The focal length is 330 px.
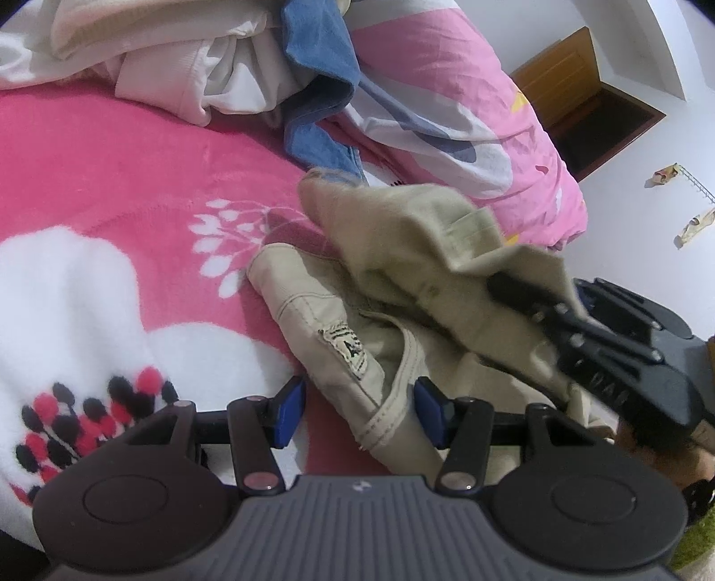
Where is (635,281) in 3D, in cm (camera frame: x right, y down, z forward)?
(156.2, -13.4, 141.0)

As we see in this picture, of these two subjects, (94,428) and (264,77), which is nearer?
(94,428)

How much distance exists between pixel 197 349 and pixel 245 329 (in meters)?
0.03

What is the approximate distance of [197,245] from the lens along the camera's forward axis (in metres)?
0.17

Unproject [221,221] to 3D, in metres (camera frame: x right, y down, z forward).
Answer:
(-0.090, -0.053, 0.194)

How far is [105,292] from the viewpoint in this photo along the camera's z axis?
0.365 feet

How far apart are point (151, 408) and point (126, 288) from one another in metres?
0.06

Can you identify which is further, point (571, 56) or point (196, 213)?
point (571, 56)

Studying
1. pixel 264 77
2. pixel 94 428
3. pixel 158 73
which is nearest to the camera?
pixel 94 428

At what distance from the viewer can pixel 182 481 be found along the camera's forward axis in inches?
2.19

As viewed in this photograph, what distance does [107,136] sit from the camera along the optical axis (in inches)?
6.15

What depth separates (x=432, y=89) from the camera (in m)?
0.41

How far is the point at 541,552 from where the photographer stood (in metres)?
0.04

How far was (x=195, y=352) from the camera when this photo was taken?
0.460ft

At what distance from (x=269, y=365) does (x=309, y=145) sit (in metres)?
0.30

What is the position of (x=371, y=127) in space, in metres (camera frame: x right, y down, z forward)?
(0.013, -0.253, 0.425)

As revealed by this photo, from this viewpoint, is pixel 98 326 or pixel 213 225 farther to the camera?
pixel 213 225

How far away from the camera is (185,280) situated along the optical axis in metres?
0.15

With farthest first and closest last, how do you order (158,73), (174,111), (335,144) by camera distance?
(335,144), (174,111), (158,73)

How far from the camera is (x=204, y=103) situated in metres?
0.22

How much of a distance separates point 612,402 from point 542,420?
9.2 centimetres

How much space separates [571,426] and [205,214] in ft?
0.70

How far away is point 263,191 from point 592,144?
2.90 meters
